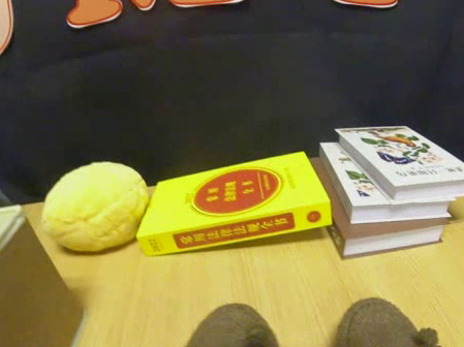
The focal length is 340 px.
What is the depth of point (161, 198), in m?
0.508
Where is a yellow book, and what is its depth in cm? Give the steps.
Pixel: (259, 198)
Opposite edges: (141, 222), (321, 186)
Size in the image = sqrt((321 - 141)^2 + (222 - 186)^2) = 184 px
Real size ≈ 25.3 cm
Distance from the camera = focal length * real size / size in the image = 340 * 25.3 / 184 = 46.8 cm
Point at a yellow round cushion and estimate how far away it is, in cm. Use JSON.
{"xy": [94, 206], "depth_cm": 41.7}
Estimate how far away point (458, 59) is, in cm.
55.7
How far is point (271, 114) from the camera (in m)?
0.651
